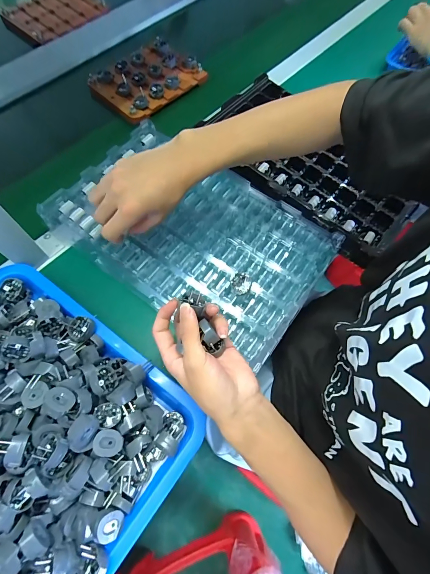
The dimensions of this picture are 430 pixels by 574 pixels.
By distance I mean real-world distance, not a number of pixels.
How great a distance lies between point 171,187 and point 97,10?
0.66 meters

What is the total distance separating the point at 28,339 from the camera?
1.074ft

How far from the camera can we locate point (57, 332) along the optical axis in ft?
1.19

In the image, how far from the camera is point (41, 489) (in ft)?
0.97

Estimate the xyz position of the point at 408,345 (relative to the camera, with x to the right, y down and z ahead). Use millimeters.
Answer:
(134, 41, 210)

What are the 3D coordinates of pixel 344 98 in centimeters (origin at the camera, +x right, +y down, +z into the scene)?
(14.0, -20.4, 33.0)

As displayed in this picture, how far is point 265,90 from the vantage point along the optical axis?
56.4cm

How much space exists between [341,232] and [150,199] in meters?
0.28

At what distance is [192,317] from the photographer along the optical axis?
29.9cm

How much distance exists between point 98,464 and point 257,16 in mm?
1320

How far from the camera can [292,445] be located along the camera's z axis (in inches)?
12.06

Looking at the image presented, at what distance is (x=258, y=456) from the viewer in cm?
29.0

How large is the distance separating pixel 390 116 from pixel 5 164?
695 millimetres

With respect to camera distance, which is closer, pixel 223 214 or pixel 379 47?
pixel 223 214

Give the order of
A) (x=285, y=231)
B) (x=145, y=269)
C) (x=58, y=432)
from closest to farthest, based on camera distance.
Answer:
(x=58, y=432) < (x=145, y=269) < (x=285, y=231)

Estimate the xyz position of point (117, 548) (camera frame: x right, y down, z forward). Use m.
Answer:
(-0.095, 0.254, 0.296)

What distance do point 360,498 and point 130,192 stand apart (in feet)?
1.21

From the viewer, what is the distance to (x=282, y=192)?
473 millimetres

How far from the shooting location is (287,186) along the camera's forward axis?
1.598 feet

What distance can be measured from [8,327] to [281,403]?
383 millimetres

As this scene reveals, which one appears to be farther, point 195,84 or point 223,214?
point 195,84

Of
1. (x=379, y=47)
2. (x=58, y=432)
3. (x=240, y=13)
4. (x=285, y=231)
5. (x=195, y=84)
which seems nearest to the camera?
(x=58, y=432)
